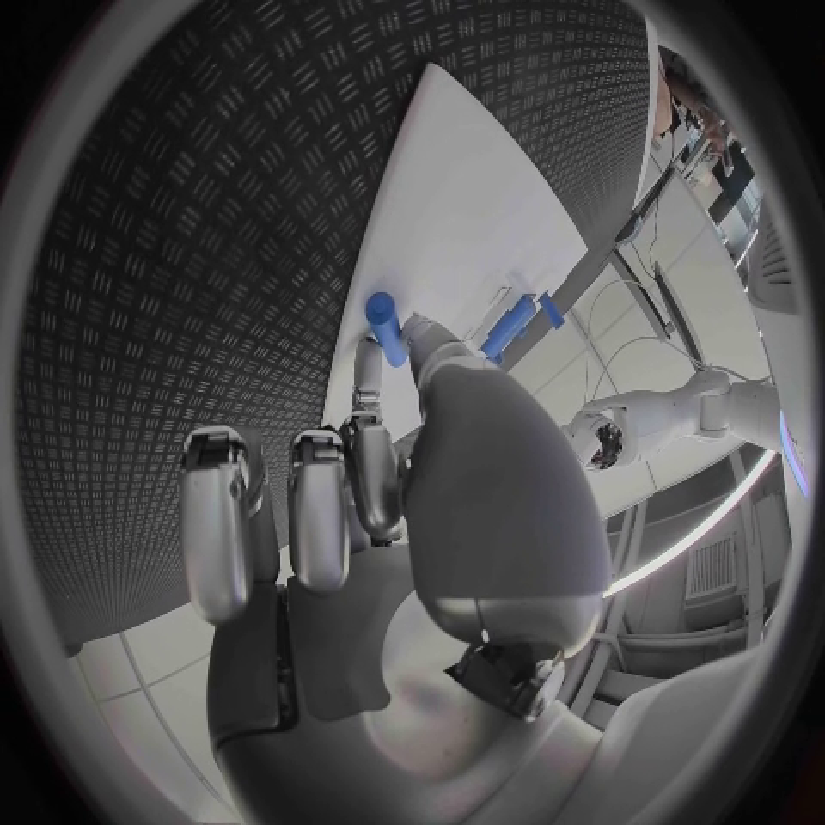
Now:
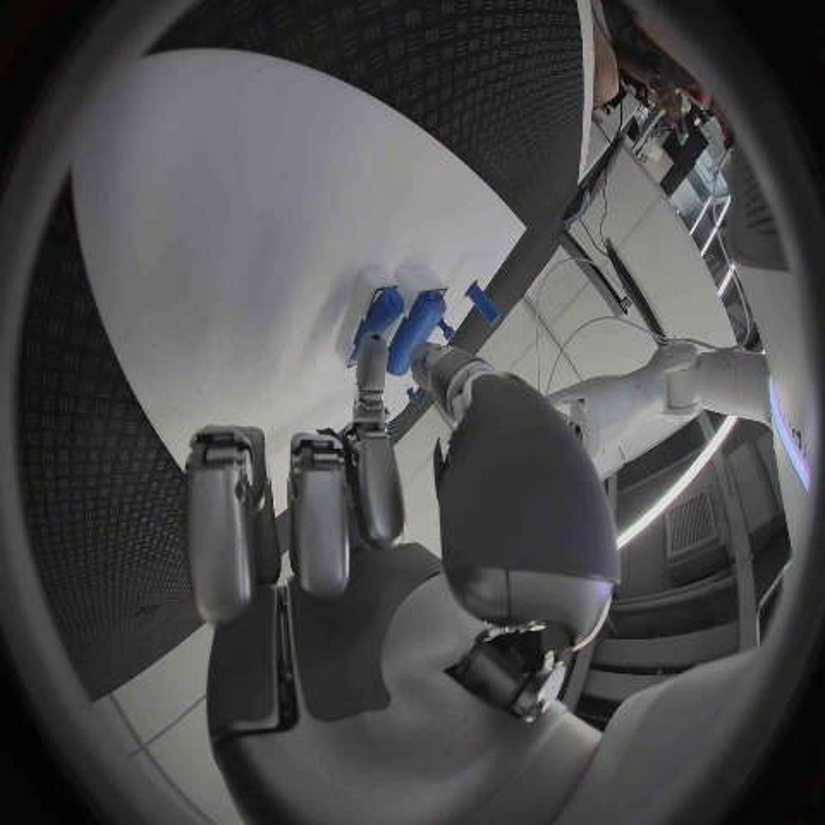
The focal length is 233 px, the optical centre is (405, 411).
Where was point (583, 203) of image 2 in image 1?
[635, 228]
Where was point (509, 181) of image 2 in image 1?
[584, 214]
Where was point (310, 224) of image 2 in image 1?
[487, 235]
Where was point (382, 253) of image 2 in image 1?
[507, 261]
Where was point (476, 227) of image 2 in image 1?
[558, 249]
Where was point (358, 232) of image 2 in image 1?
[502, 246]
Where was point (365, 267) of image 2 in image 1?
[496, 269]
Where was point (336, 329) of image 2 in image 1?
[464, 309]
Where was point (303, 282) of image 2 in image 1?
[467, 271]
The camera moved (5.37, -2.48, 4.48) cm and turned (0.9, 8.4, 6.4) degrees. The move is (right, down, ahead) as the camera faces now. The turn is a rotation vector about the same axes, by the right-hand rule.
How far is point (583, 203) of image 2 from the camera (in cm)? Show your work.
Match in image 1: (635, 228)
Lens distortion: too large to triangulate
Estimated depth ≈ 39.0 cm
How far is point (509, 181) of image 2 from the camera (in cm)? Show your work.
Match in image 1: (584, 214)
Lens distortion: too large to triangulate
Estimated depth ≈ 15.0 cm
